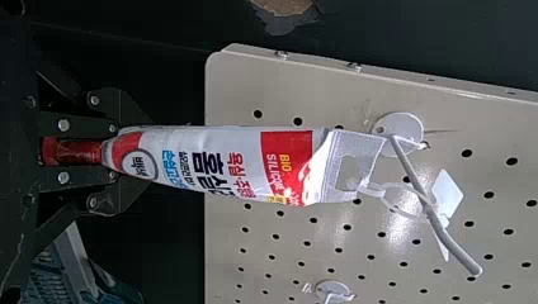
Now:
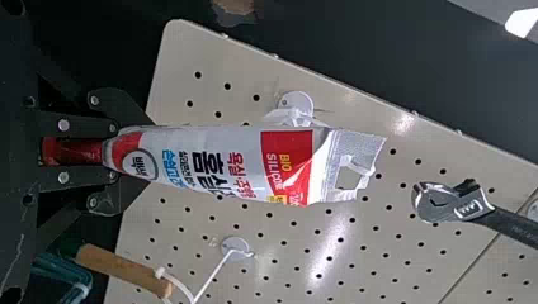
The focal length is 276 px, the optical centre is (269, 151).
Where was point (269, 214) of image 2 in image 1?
[371, 256]
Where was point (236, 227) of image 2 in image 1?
[331, 271]
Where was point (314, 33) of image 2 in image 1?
[410, 19]
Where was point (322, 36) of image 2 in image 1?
[424, 19]
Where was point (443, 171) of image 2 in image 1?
out of view
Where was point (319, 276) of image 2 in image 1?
out of view
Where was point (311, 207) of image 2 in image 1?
[427, 245]
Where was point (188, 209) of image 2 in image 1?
[272, 257]
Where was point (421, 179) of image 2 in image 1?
out of view
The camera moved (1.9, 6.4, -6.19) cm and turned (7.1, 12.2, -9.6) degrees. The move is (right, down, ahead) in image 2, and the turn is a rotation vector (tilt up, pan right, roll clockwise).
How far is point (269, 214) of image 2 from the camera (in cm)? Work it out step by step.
In image 1: (371, 256)
Lens distortion: small
With the camera's turn undone = (371, 256) rotated by (-7.1, -12.2, 9.6) degrees = (291, 302)
Parallax in y = 302 − 214 = 88 px
Pixels from centre = 302 − 151 = 151 px
Depth = (focal length × move down − pixels from centre × move ahead) ÷ parallax = (276 × 6.4 − 151 × (-6.19)) ÷ 88 = (1766.4 − (-934.69)) ÷ 88 = 2701.09 ÷ 88 = 30.7 cm
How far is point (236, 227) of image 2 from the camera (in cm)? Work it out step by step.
In image 1: (331, 271)
Lens distortion: small
With the camera's turn undone = (331, 271) rotated by (-7.1, -12.2, 9.6) degrees = (249, 316)
Parallax in y = 316 − 227 = 89 px
Pixels from centre = 316 − 151 = 165 px
Depth = (focal length × move down − pixels from centre × move ahead) ÷ parallax = (276 × 6.4 − 165 × (-6.19)) ÷ 89 = (1766.4 − (-1021.35)) ÷ 89 = 2787.75 ÷ 89 = 31.3 cm
